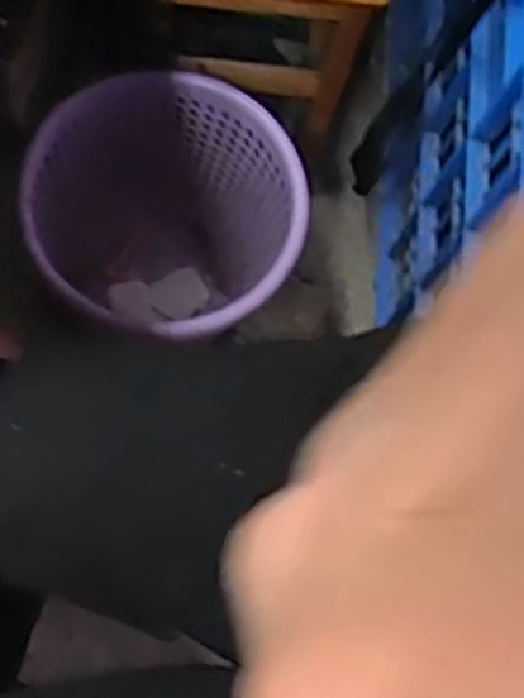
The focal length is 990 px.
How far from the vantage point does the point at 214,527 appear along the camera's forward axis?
19.37 inches

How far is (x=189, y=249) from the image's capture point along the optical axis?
3.856ft

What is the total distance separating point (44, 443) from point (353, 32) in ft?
1.850

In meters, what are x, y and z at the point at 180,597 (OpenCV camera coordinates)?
(-0.042, 0.123, 0.515)

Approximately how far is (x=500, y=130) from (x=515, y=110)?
0.051 m

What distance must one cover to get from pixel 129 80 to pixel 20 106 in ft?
0.358

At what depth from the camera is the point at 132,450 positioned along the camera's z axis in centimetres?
48.9

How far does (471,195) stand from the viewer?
0.852 meters

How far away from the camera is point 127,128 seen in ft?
3.282

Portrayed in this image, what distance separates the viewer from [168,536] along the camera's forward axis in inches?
19.56

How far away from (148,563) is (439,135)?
626 mm

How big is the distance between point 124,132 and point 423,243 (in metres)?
0.325

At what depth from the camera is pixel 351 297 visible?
125.0 cm

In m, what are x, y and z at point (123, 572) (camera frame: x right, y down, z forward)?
(-0.070, 0.109, 0.506)

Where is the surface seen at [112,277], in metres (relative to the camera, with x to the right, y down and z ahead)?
(-0.180, -0.086, 1.172)

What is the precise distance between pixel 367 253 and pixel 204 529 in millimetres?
836

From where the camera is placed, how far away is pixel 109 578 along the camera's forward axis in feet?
1.671

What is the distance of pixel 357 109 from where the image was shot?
1.293 metres
